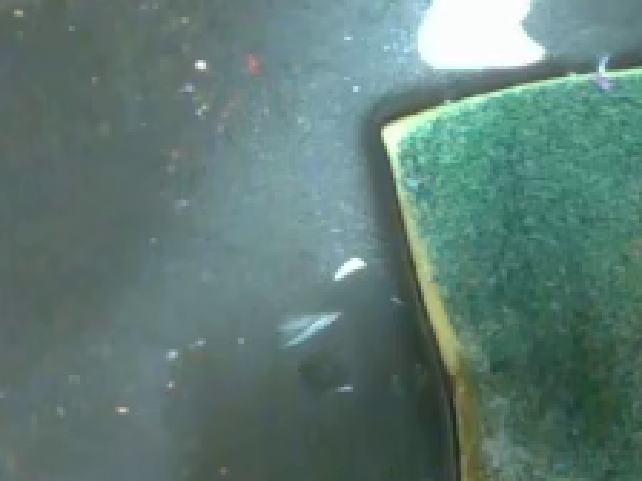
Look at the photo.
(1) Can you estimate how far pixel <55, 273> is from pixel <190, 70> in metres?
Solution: 0.041 m
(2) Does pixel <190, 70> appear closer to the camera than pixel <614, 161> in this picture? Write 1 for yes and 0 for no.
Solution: 0
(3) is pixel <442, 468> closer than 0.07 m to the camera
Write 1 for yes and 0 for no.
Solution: 0
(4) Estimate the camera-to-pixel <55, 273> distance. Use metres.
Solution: 0.164 m
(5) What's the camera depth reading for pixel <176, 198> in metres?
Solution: 0.160 m
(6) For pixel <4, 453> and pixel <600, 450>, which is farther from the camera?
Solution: pixel <4, 453>
